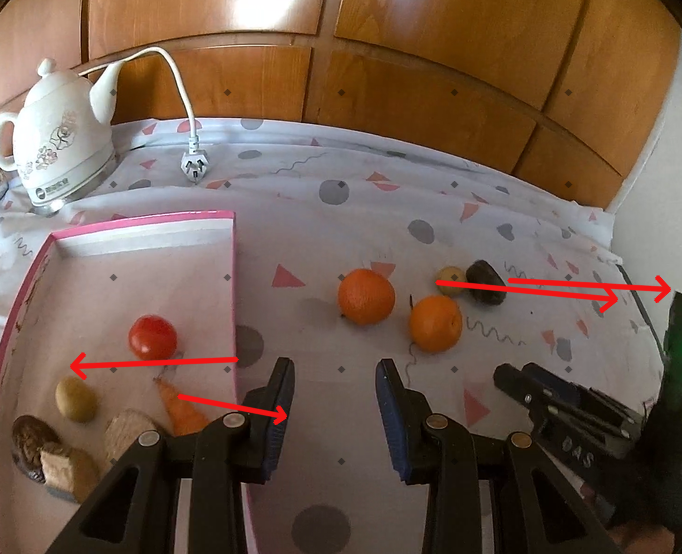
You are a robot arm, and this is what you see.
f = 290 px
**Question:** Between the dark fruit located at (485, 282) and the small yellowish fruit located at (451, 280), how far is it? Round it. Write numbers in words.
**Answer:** Three centimetres.

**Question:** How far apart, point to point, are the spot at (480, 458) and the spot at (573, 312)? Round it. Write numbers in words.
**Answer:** Thirty-three centimetres.

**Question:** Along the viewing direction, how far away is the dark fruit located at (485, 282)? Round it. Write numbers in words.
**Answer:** Twenty-three centimetres.

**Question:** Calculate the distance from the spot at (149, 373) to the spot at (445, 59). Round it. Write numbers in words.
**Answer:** Forty-eight centimetres.

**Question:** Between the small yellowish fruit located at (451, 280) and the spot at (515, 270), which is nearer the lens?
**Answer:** The small yellowish fruit located at (451, 280).

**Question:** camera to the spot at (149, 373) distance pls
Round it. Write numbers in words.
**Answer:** Fourteen centimetres.

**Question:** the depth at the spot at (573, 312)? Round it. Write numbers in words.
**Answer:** Twenty-seven centimetres.

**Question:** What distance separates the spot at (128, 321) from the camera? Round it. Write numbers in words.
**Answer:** Fifteen centimetres.

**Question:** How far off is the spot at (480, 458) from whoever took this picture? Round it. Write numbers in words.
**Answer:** Six centimetres.

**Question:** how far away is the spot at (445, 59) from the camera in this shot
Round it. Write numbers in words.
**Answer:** Thirty centimetres.

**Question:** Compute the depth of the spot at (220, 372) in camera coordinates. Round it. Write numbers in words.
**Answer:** Fifteen centimetres.

